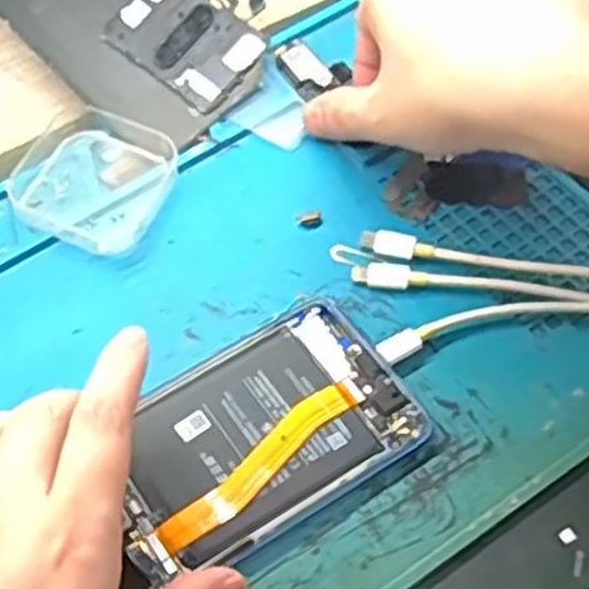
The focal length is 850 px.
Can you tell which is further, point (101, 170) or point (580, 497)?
point (101, 170)

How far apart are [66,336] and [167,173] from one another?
0.294ft

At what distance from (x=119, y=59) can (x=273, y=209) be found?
107 millimetres

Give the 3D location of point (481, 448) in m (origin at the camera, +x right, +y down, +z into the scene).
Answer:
(0.071, 0.060, 0.331)

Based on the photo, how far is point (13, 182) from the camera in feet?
1.24

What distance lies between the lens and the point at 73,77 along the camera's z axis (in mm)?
412

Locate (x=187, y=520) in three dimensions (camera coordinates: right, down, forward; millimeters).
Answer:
(-39, 82, 297)

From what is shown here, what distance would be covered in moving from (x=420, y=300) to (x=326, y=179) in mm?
75

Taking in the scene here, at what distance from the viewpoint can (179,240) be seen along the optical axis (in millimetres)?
375

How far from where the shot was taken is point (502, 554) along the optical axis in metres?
0.31

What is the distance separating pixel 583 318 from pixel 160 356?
0.571 feet

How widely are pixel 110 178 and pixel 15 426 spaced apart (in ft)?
0.51

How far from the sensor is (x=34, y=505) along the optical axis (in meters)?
0.24

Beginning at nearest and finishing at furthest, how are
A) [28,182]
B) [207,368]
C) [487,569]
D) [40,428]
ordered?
[40,428]
[487,569]
[207,368]
[28,182]

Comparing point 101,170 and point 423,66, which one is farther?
point 101,170

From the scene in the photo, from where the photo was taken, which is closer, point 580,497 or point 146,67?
point 580,497

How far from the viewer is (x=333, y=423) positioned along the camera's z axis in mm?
324

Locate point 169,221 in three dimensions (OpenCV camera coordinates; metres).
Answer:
(-0.056, -0.032, 0.379)

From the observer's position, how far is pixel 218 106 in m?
0.41

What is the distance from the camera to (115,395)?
10.33 inches

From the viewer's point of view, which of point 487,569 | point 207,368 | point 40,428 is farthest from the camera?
point 207,368

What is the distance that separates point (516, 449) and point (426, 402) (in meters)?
0.04

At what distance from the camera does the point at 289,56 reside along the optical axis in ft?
1.41
